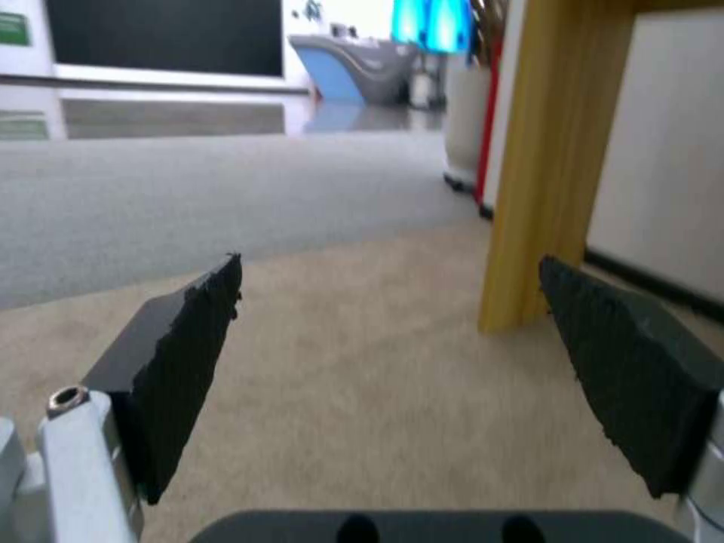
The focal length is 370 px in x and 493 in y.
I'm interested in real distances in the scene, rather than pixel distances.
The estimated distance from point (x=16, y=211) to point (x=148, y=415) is 177.5 cm.
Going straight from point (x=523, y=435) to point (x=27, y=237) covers 148.0 cm.
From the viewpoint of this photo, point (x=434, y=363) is 78.5 cm away.
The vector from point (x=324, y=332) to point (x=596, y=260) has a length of 96.6 cm.
